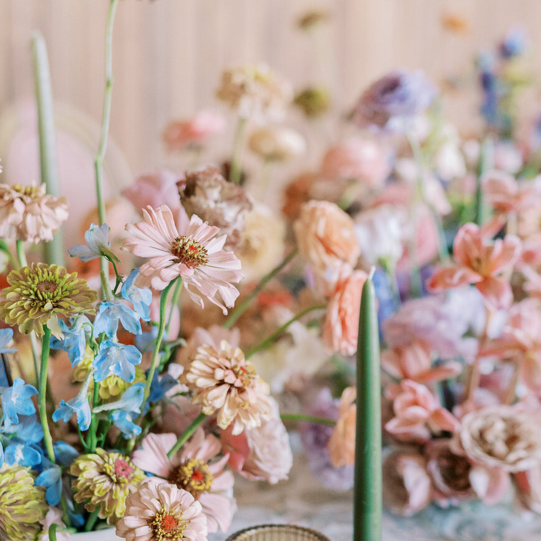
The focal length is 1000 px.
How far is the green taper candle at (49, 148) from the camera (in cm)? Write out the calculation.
Opposite edges: (38, 33), (55, 264)
Real size ≈ 17.0 cm
Size in the image = √((55 - 38)² + (264 - 33)²) = 232 px
Distance from the camera = focal length × real size / size in the image = 1000 × 17.0 / 232 = 73.3 cm
